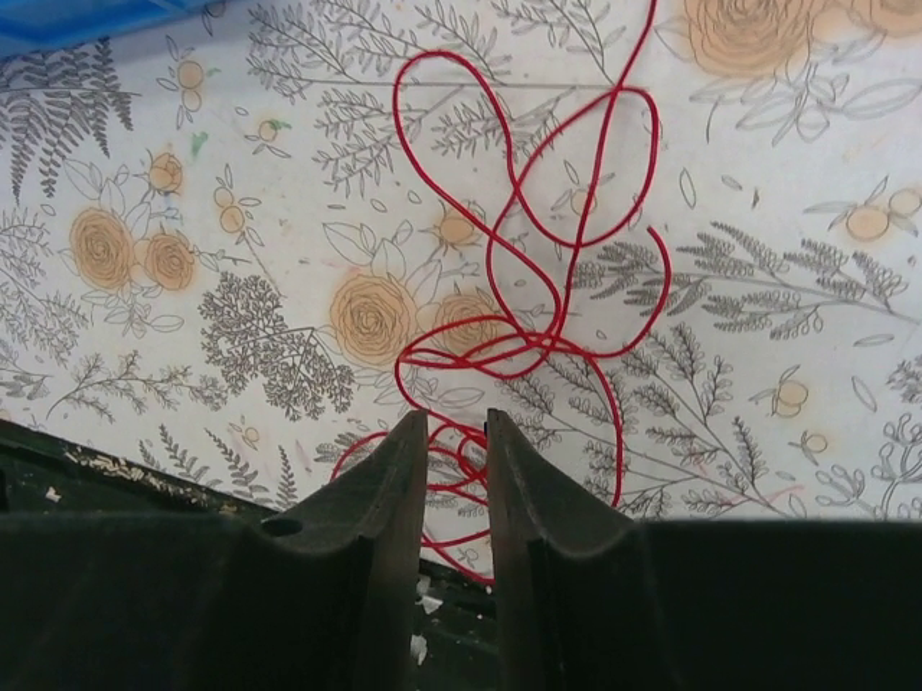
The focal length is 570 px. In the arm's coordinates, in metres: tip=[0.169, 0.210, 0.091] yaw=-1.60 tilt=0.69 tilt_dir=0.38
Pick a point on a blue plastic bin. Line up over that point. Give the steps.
Blue plastic bin: pixel (33, 25)
Spot straight below the gripper: (523, 353)
Offset right in the image ≈ -0.177 m
Offset up in the image ≈ 0.122 m
Image right, in the arm's axes = (cos(yaw), sin(yaw)) = (cos(-1.60), sin(-1.60)) = (-0.029, -1.000)
Image up, in the arm's axes = (-sin(yaw), cos(yaw)) = (1.000, -0.029)
Move = offset right × image right + offset up × image up = -0.177 × (-0.029, -1.000) + 0.122 × (1.000, -0.029) = (0.127, 0.173) m
Goal = tip + move = (0.169, 0.210) + (0.127, 0.173) = (0.296, 0.383) m
Length of the move = √(0.127² + 0.173²) = 0.215 m
Lined up already (within 0.02 m)? 0.215 ≥ 0.02, so no
